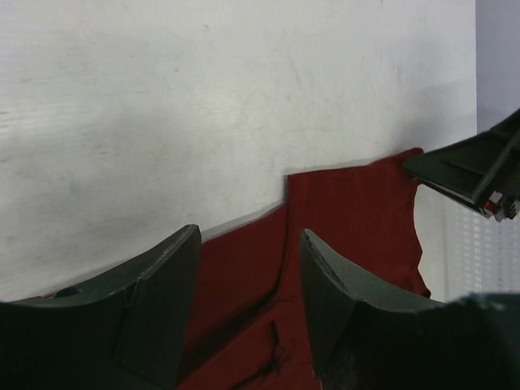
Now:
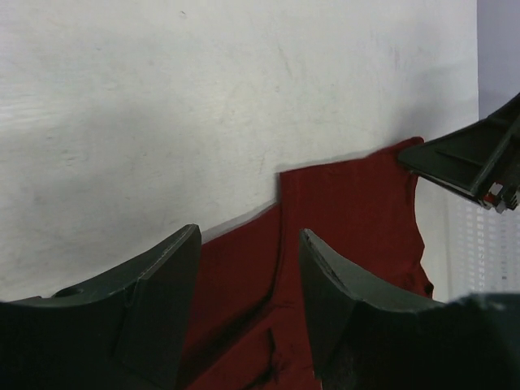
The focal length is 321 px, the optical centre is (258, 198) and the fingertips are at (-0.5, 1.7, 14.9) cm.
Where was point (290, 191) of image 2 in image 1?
[296, 192]
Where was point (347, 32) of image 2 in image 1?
[353, 49]
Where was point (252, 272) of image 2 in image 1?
[258, 267]
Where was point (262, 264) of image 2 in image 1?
[268, 260]
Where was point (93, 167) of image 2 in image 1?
[122, 162]
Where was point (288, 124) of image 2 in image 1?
[296, 131]
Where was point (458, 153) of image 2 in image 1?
[461, 162]
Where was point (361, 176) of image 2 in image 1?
[363, 182]
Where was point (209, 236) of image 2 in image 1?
[218, 232]
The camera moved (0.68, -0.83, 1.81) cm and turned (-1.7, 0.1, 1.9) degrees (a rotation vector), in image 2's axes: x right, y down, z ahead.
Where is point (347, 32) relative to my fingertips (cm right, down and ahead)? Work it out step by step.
In image 1: (353, 49)
Lens distortion: small
Corrected for the turn = (353, 49) rotated by (1.7, -0.1, -1.9) degrees = (349, 34)
Disparity in x = 349 - 347 = 2 px, too small to triangulate
Depth ~ 29.5 cm
Right of the camera ~ 8.3 cm
Down from the camera ~ -15.4 cm
From the fingertips = (right, down, depth) - fingertips = (8.3, -15.4, 29.5) - (-0.5, 1.7, 14.9) = (8.8, -17.1, 14.6) cm
Is that point where the fingertips would close? no
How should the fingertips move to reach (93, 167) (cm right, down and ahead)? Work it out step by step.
In image 1: (122, 162)
Lens distortion: small
Corrected for the turn = (122, 162) rotated by (1.7, -0.1, -1.9) degrees = (120, 157)
Disparity in x = 120 - 93 = 27 px
Pixels from centre = 120 - 258 = -138 px
Depth = (focal length * move right - pixels from centre * move ahead) / disparity = (321 * 0.68 - (-138) * 1.81) / 27 = (218.28 - (-249.78)) / 27 = 468.06 / 27 = 17.3 cm
Right of the camera = (x - centre x) * depth / focal length = (93 - 258) * 17.3 / 321 = -8.9 cm
Down from the camera = (y - centre y) * depth / focal length = (167 - 198) * 17.3 / 321 = -1.7 cm
From the fingertips = (right, down, depth) - fingertips = (-8.9, -1.7, 17.3) - (-0.5, 1.7, 14.9) = (-8.4, -3.4, 2.4) cm
Is that point where the fingertips would close? no
